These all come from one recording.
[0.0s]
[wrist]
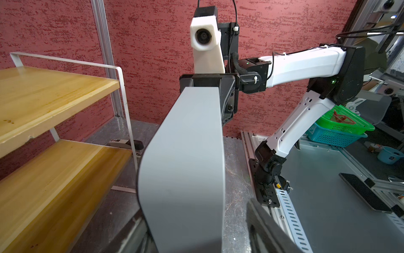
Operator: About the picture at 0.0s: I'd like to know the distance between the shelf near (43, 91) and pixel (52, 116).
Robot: 3.4 inches
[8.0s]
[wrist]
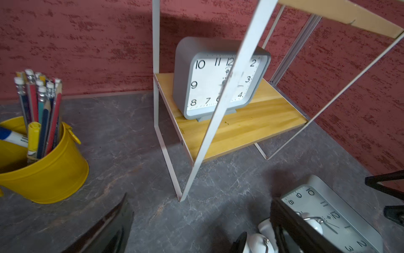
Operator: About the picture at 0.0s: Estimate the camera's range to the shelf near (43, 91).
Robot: 8.1 inches
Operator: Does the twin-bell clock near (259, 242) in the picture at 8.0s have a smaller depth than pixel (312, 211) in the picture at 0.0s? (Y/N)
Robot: Y
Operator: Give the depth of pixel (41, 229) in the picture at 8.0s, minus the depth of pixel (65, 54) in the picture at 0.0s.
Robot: -11.4 inches
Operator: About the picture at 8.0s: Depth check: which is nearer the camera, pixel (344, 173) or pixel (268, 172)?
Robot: Pixel (268, 172)
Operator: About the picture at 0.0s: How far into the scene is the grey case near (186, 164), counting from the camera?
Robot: 2.7 inches
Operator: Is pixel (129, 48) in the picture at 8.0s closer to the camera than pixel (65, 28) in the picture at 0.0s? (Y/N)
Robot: Y
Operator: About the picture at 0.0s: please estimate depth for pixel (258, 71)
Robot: 11.6 inches
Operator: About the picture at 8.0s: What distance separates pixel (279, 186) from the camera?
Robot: 15.2 inches
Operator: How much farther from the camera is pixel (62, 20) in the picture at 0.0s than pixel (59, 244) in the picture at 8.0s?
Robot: 10.5 inches
